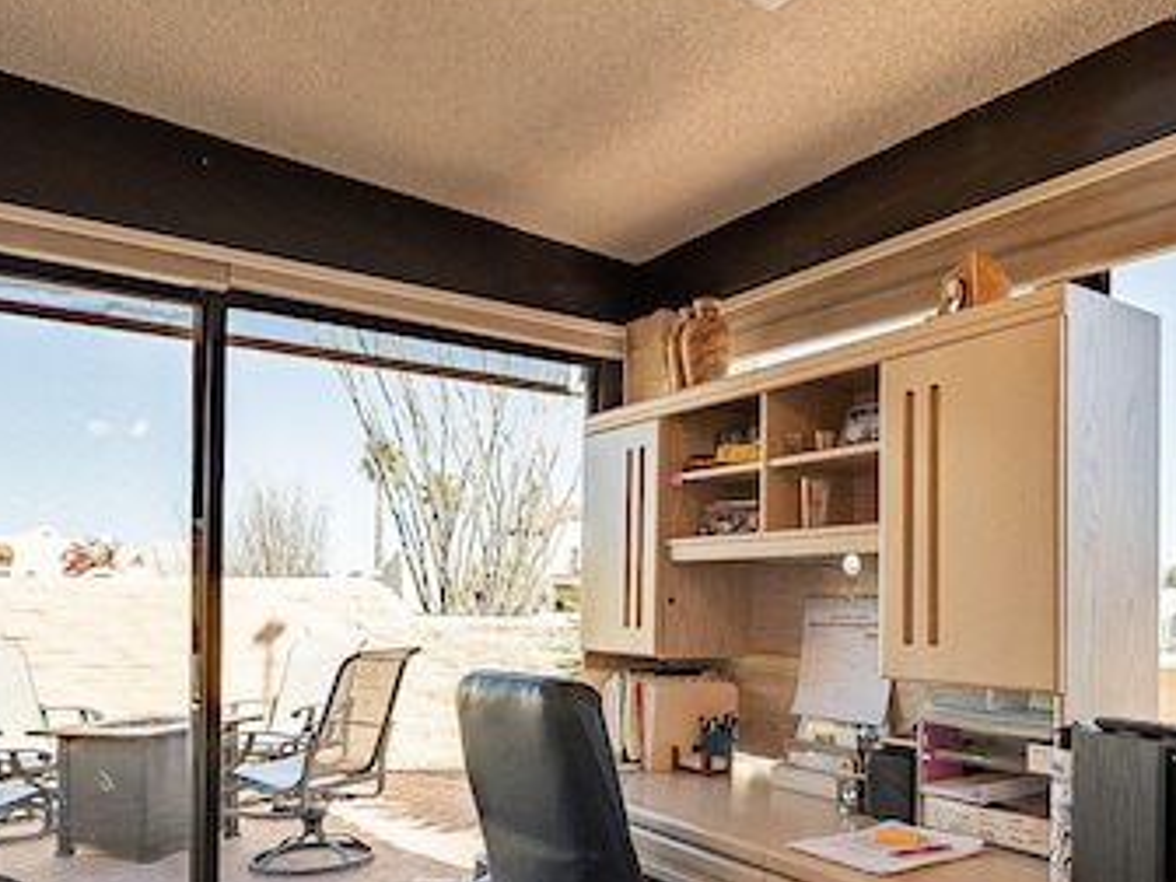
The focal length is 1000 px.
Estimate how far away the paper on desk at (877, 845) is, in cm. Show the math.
Opposite edges: (793, 848), (984, 849)
Actual span ≈ 38.5 cm
Apparent span = √((984 - 793)² + (849 - 848)²) = 191 px
Distance = focal length × actual span / apparent span = 1000 × 38.5 / 191 = 201.6 cm
